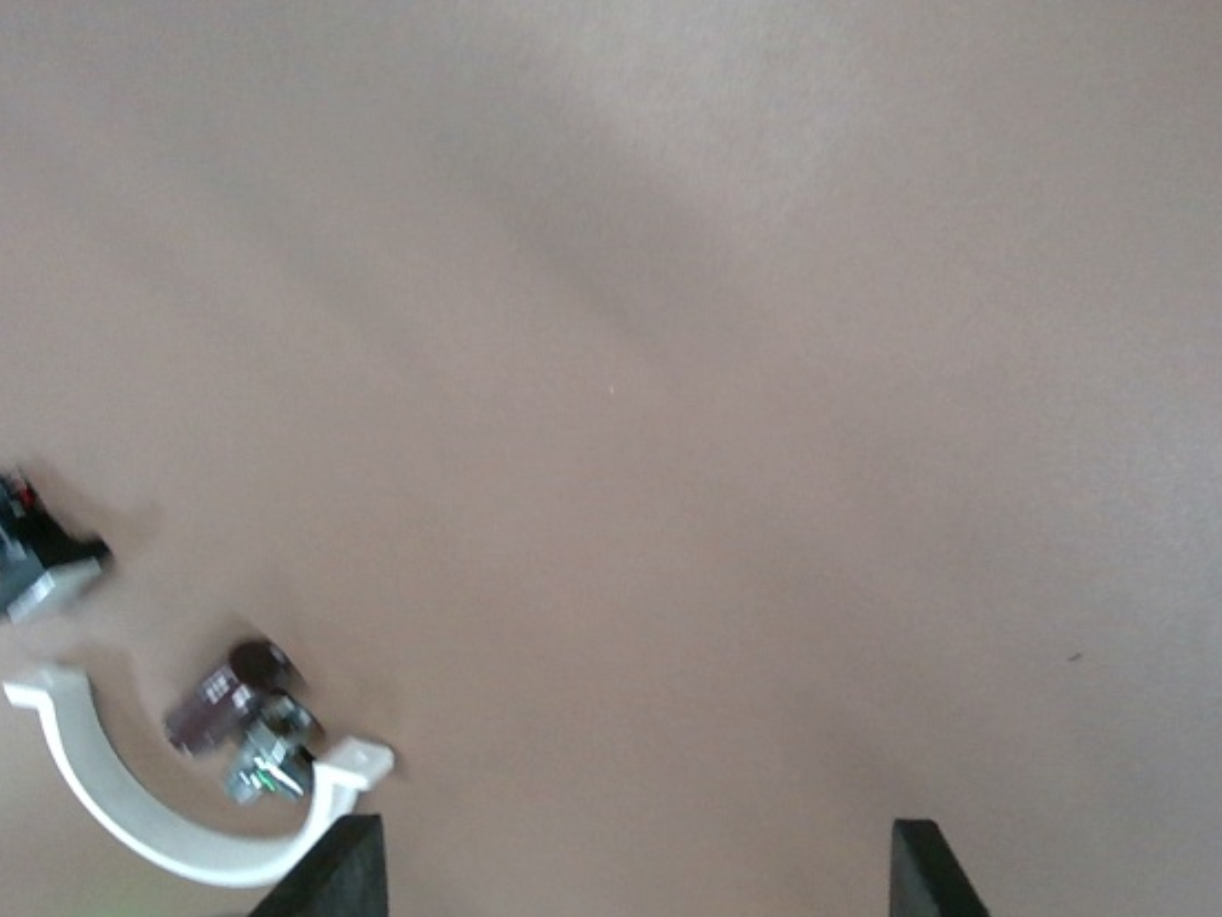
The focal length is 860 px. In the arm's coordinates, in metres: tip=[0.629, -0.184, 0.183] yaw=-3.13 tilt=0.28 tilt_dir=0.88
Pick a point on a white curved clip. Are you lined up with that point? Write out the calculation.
White curved clip: pixel (213, 858)
Where the gripper would land: (751, 559)
Gap right in the image ≈ -0.276 m
Gap up in the image ≈ -0.174 m
Image right, in the arm's axes = (cos(yaw), sin(yaw)) = (cos(-3.13), sin(-3.13)) = (-1.000, -0.012)
Image up, in the arm's axes = (-sin(yaw), cos(yaw)) = (0.012, -1.000)
Move = gap right * image right + gap up * image up = -0.276 * (-1.000, -0.012) + (-0.174) * (0.012, -1.000) = (0.274, 0.177) m
New position = tip + move = (0.629, -0.184) + (0.274, 0.177) = (0.903, -0.007) m
Length of the move = sqrt(0.274^2 + 0.177^2) = 0.326 m
Lined up (within 0.02 m)? 0.326 >= 0.02, so no
